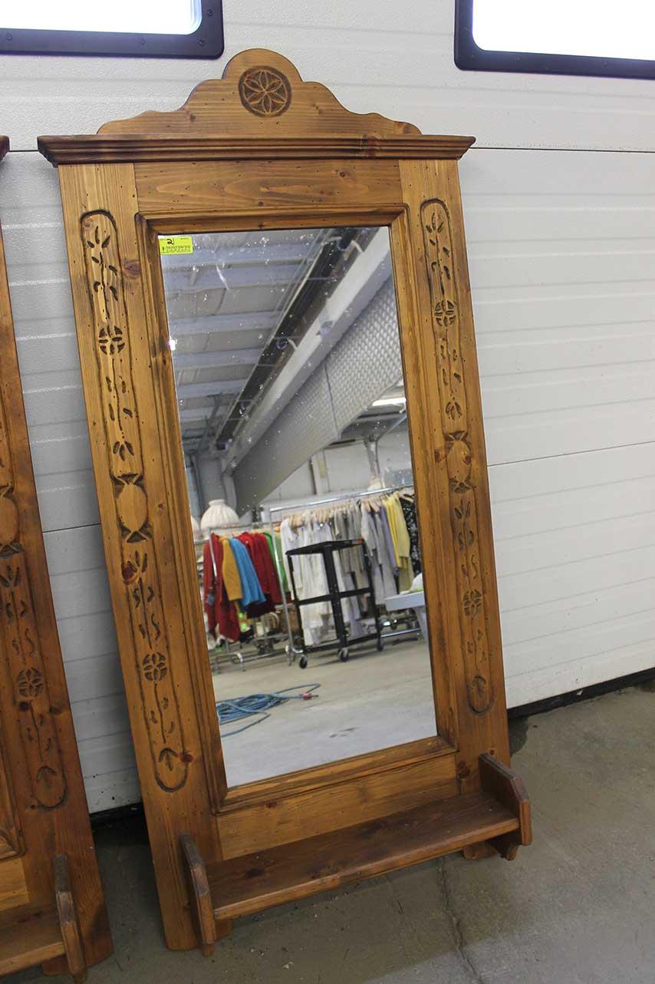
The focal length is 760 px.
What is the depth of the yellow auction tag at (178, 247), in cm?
198.7
